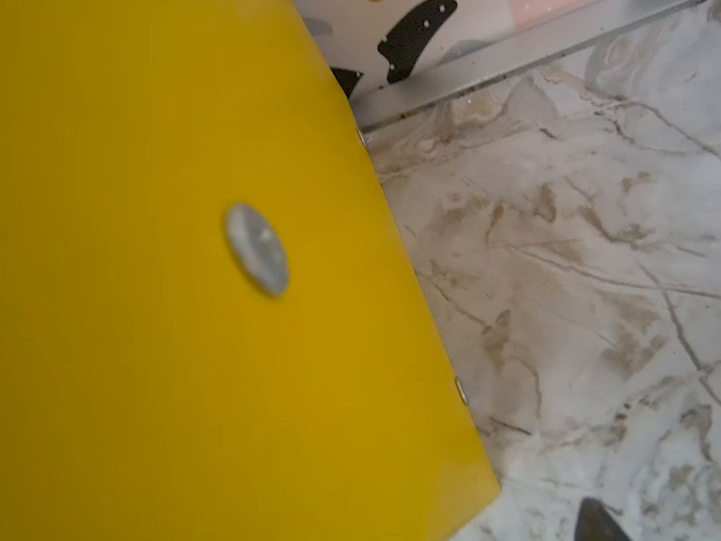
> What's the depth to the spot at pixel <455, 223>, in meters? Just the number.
0.198
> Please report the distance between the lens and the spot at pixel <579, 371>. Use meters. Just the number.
0.157
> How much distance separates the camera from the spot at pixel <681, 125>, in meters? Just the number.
0.171
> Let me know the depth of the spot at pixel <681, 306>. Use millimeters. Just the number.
149
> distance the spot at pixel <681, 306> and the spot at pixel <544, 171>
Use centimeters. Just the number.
7.7
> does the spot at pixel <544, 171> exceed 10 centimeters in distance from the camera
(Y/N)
Y.
